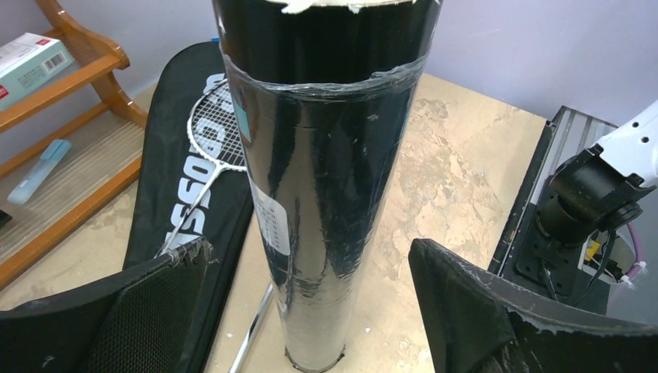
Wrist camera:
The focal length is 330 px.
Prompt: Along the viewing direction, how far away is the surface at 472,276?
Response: I'd say 102 millimetres.

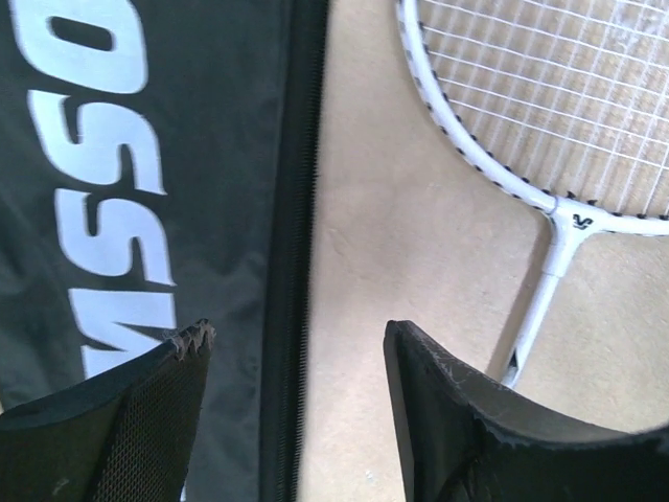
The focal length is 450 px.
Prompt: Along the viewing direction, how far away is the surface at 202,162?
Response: I'd say 194 millimetres.

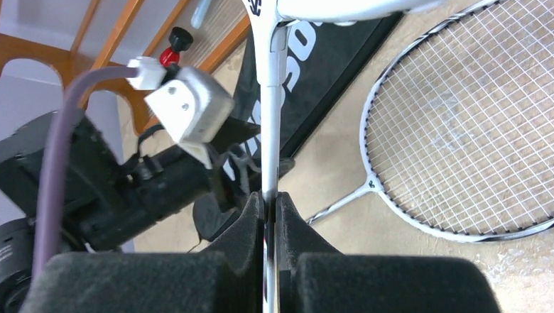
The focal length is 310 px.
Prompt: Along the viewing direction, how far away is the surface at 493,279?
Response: I'd say 265 millimetres.

